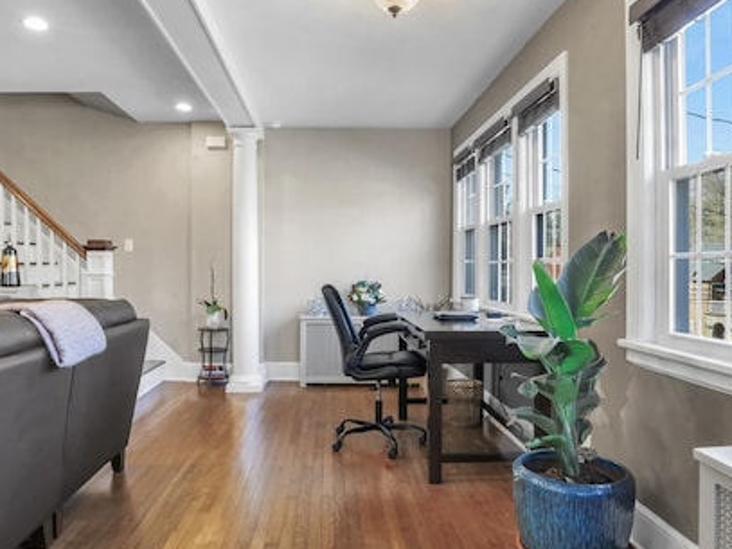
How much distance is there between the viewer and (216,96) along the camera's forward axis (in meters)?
3.71

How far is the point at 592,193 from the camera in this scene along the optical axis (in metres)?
2.42

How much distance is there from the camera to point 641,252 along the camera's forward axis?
2.04 metres

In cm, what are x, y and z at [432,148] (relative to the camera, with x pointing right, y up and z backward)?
(65, 127, -517)

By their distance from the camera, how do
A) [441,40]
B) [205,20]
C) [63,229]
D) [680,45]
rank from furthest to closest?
[63,229]
[441,40]
[205,20]
[680,45]

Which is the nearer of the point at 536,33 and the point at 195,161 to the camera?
the point at 536,33

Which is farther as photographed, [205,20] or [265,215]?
[265,215]

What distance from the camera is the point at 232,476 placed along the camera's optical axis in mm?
2691

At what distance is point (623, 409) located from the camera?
2194 mm

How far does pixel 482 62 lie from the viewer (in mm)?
3467

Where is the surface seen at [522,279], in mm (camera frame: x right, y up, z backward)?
(1002, -30, -3387)

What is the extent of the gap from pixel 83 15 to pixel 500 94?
2711 millimetres

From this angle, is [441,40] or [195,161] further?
[195,161]

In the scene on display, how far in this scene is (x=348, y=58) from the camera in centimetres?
335

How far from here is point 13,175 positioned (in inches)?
193

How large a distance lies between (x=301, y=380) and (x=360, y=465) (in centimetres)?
196

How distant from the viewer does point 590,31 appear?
7.88ft

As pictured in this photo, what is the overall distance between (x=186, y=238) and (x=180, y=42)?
2507 mm

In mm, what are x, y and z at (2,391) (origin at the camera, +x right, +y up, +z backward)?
(-1076, -344, -1467)

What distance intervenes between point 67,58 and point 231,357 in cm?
288

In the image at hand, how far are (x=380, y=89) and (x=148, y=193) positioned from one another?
2562 mm

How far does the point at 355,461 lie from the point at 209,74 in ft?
8.45

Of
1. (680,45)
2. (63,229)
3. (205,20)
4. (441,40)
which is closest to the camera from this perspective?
(680,45)
